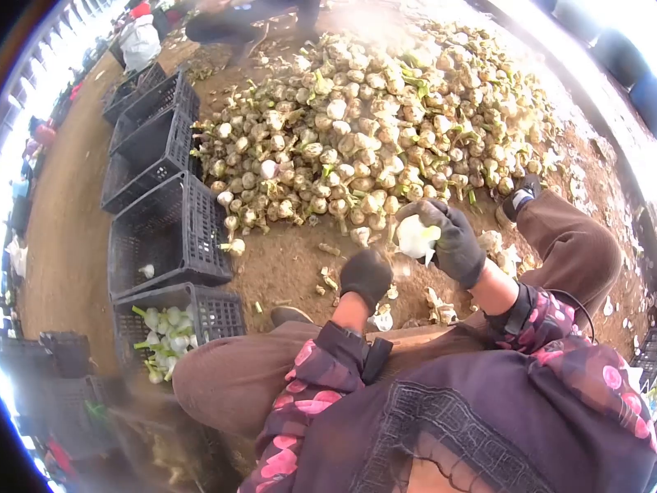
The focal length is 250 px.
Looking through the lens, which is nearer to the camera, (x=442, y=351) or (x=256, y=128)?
(x=442, y=351)

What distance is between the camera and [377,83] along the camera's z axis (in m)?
0.591

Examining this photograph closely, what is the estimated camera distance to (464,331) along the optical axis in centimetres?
36.0

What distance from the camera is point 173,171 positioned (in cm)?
73.9

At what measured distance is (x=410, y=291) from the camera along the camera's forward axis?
2.204ft

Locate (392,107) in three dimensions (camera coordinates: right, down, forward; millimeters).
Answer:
(169, -391, 617)

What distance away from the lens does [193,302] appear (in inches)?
20.75

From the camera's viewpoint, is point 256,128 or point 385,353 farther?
point 256,128

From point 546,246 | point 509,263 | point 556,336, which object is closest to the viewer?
point 556,336

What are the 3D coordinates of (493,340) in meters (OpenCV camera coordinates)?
(0.230, 0.133, 0.285)

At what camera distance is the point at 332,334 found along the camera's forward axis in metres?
0.339

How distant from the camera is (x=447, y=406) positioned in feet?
0.504

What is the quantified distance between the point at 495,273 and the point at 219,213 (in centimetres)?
79.3

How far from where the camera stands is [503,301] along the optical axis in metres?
0.268

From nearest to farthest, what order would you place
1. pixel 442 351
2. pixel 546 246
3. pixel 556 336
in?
pixel 556 336 → pixel 442 351 → pixel 546 246

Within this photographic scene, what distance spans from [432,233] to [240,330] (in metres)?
0.645

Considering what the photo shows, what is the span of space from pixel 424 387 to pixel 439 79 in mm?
789

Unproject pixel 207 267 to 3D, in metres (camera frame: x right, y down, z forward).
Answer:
(-0.340, 0.055, 0.646)

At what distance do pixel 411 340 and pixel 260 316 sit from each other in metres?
0.449

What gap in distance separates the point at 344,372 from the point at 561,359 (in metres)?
0.258

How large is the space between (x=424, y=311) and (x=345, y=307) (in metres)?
0.383

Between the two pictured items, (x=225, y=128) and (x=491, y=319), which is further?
(x=225, y=128)

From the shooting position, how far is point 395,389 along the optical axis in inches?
8.06
